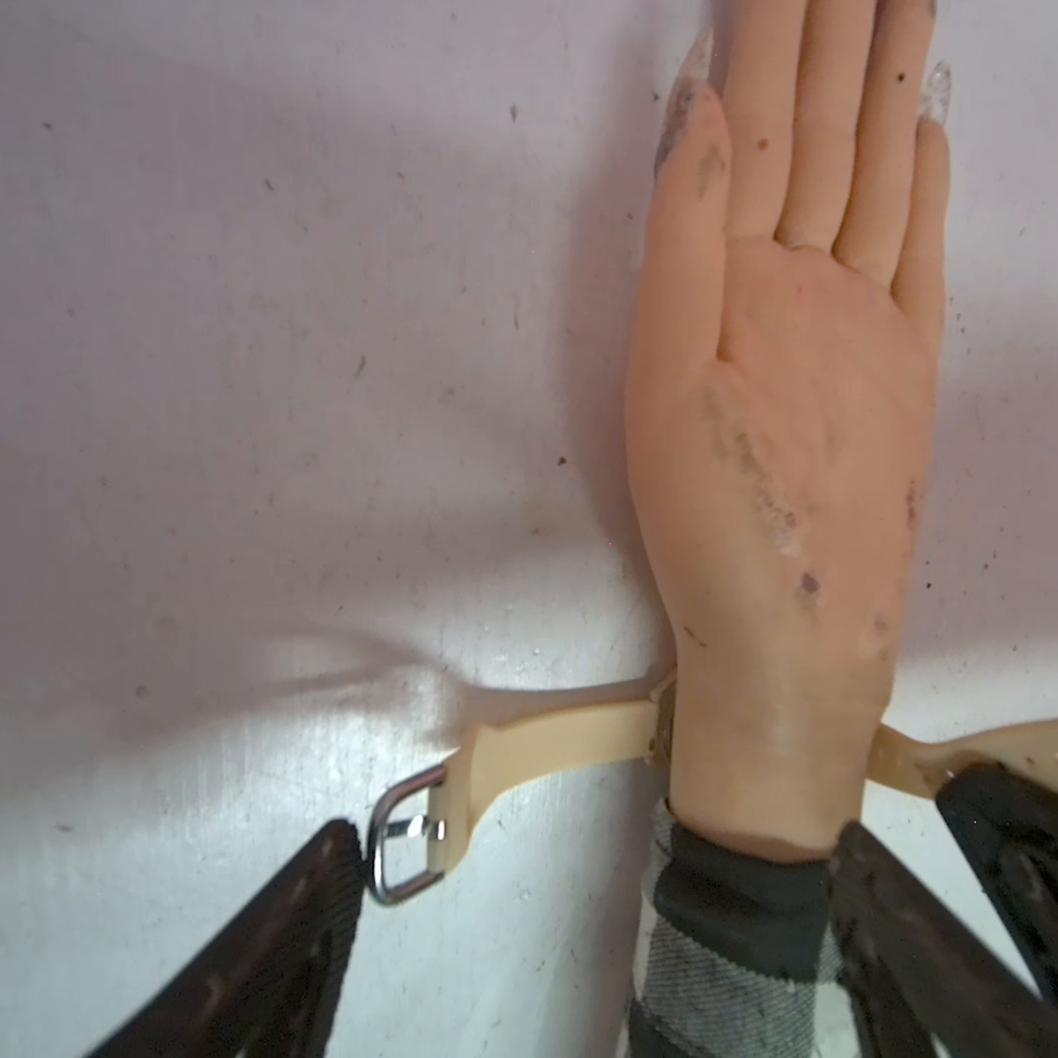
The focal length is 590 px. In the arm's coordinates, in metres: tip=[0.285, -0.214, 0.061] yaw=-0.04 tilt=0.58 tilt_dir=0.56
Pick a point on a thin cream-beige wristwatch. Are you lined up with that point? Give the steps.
Thin cream-beige wristwatch: pixel (561, 738)
Where the gripper would land: (486, 729)
Gap right in the picture ~ 0.018 m
Gap up in the picture ~ -0.007 m
Picture right, in the arm's axes = (cos(yaw), sin(yaw)) = (cos(-0.04), sin(-0.04)) = (0.999, -0.040)
Picture up, in the arm's axes = (-sin(yaw), cos(yaw)) = (0.040, 0.999)
Move = gap right * picture right + gap up * picture up = 0.018 * (0.999, -0.040) + (-0.007) * (0.040, 0.999) = (0.018, -0.008) m
Target = tip + move = (0.285, -0.214) + (0.018, -0.008) = (0.303, -0.222) m
Distance to move = sqrt(0.018**2 + (-0.008)**2) = 0.01970 m
Lined up (within 0.02 m)? 0.01970 < 0.02, so yes
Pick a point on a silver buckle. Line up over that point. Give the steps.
Silver buckle: pixel (410, 847)
Where the gripper would land: (486, 729)
Gap right in the picture ~ -0.018 m
Gap up in the picture ~ -0.023 m
Picture right, in the arm's axes = (cos(yaw), sin(yaw)) = (cos(-0.04), sin(-0.04)) = (0.999, -0.040)
Picture up, in the arm's axes = (-sin(yaw), cos(yaw)) = (0.040, 0.999)
Move = gap right * picture right + gap up * picture up = -0.018 * (0.999, -0.040) + (-0.023) * (0.040, 0.999) = (-0.019, -0.022) m
Target = tip + move = (0.285, -0.214) + (-0.019, -0.022) = (0.266, -0.236) m
Distance to move = sqrt((-0.019)**2 + (-0.022)**2) = 0.029 m
Already lined up (within 0.02 m)? 0.029 >= 0.02, so no
